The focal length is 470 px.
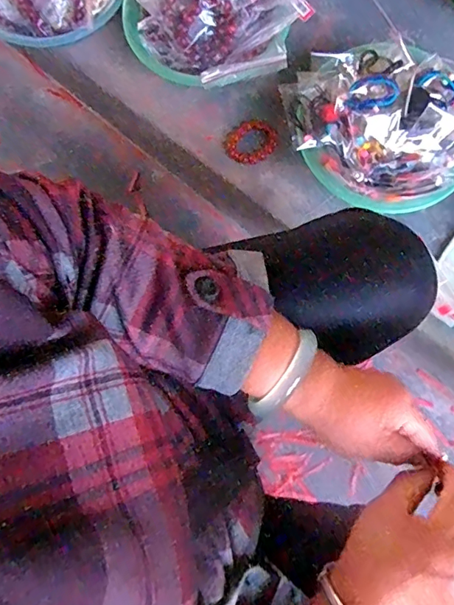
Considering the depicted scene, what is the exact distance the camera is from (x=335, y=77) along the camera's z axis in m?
0.595

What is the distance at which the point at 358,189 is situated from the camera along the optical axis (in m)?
0.597

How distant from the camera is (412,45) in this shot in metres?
0.653

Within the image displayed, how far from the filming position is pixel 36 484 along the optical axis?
219 mm

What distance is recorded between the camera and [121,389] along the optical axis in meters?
0.270

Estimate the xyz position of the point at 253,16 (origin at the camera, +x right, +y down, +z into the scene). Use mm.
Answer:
(38, -396, 592)

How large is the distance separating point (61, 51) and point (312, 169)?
44.6 cm

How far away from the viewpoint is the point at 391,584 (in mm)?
313

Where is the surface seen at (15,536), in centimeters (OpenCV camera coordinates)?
(-8.1, 8.7, 20.2)

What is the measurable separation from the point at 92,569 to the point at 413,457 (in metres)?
0.245

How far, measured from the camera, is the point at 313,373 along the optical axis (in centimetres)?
35.4

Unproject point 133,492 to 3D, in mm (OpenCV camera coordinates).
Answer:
(-44, 88, 248)

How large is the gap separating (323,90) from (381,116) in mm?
92

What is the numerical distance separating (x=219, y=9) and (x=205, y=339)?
48.8 centimetres

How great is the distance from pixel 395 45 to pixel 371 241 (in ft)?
1.083

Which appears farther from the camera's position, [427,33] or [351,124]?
[427,33]

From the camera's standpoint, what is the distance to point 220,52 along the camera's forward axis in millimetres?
616

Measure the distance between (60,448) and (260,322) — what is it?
0.522 feet

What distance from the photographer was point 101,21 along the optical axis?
657 mm
